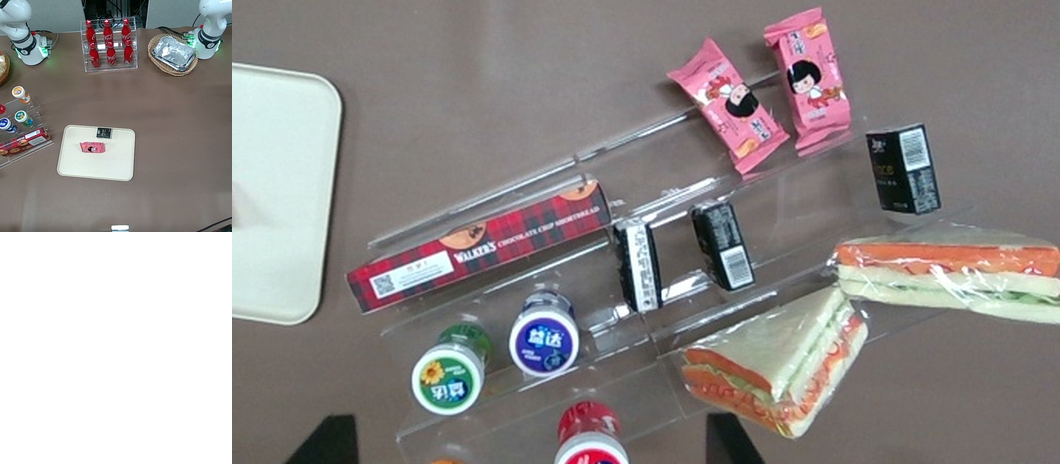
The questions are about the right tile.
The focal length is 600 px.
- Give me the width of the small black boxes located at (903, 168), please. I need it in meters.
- Approx. 0.05 m
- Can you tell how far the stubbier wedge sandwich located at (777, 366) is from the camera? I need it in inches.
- Approx. 16 in
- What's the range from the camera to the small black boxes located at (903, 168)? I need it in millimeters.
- Approx. 488 mm
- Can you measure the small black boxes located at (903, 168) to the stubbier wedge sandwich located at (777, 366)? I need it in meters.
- Approx. 0.22 m
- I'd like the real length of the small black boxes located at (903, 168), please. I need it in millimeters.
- Approx. 72 mm
